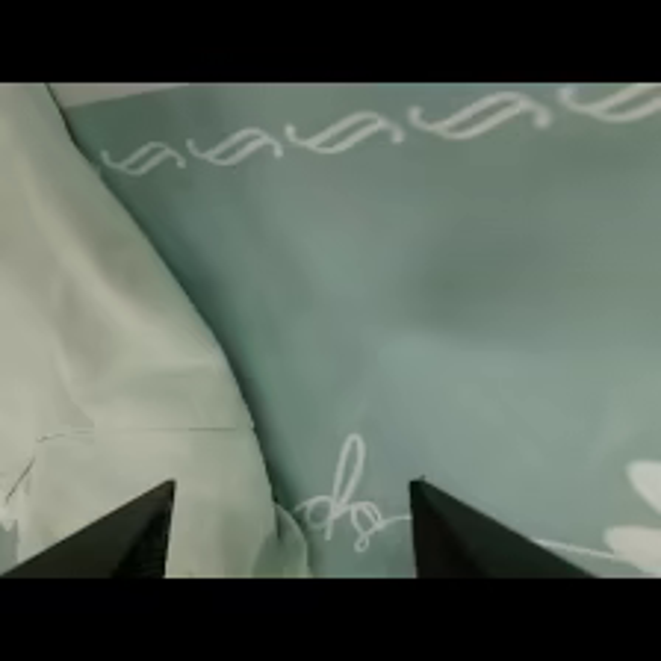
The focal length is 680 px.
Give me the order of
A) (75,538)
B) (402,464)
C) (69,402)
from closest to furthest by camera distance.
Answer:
(75,538) < (402,464) < (69,402)

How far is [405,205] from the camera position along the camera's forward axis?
174 mm

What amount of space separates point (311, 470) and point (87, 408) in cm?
9.8

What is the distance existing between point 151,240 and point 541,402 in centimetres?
13.0

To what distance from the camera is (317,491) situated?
0.736 feet

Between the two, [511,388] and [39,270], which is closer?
[511,388]

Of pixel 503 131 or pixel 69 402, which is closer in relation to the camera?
pixel 503 131

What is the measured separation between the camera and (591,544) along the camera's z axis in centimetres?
18.0

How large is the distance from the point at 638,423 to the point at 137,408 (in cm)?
16.4

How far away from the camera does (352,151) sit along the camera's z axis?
0.579 feet

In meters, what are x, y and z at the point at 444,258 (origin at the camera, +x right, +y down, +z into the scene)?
(0.040, -0.028, 0.174)

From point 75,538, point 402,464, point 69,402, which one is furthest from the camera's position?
point 69,402

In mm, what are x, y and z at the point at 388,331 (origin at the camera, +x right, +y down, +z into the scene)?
(28, -10, 189)

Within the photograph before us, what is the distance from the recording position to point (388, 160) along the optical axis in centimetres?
17.2

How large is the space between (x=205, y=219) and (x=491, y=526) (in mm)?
121

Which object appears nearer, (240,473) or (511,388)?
(511,388)

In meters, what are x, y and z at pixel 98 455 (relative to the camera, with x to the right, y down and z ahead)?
(-0.075, 0.035, 0.270)

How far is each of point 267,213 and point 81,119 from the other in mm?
73

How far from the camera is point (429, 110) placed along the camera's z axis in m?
0.163

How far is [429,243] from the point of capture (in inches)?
6.87

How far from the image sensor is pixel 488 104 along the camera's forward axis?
6.15 inches

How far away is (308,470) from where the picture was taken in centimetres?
22.3

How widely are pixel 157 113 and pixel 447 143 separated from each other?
8.9cm
